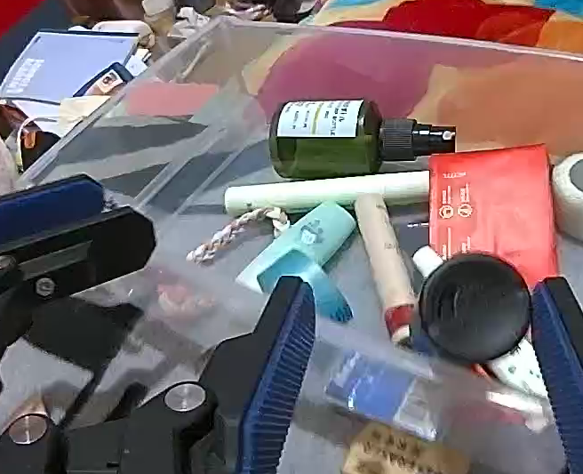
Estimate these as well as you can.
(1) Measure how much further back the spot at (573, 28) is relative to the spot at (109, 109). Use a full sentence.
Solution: Relative to the spot at (109, 109), the spot at (573, 28) is further back by 15.2 centimetres.
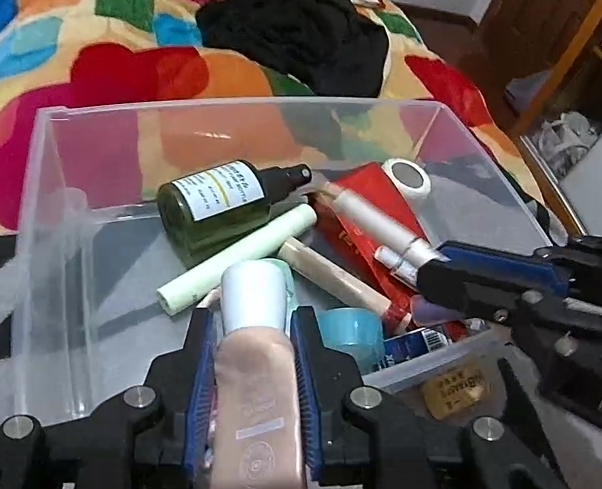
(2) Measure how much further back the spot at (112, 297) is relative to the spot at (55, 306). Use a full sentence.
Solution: Relative to the spot at (55, 306), the spot at (112, 297) is further back by 4.8 centimetres.
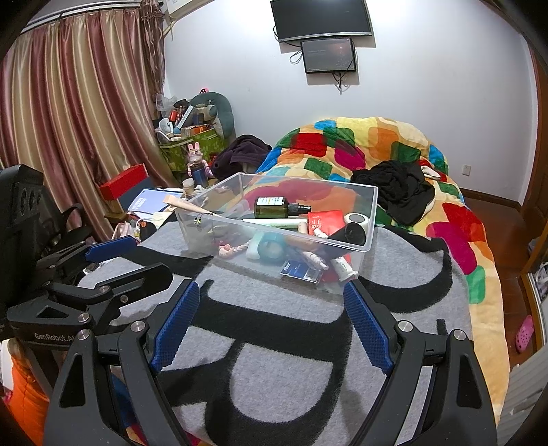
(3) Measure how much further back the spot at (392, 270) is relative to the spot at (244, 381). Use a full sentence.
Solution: Relative to the spot at (244, 381), the spot at (392, 270) is further back by 9.1 centimetres.
